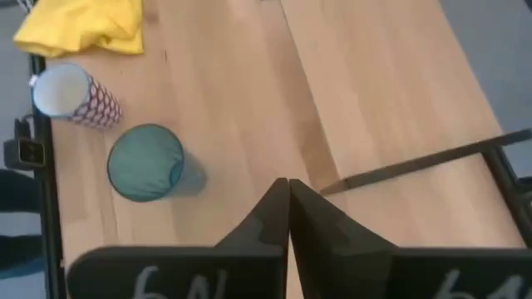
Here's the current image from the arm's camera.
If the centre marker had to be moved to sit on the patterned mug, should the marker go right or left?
left
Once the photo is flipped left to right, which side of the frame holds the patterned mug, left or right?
right
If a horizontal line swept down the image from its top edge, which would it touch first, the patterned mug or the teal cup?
the patterned mug
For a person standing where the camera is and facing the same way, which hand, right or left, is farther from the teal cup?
right
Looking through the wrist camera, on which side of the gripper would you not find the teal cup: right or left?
right
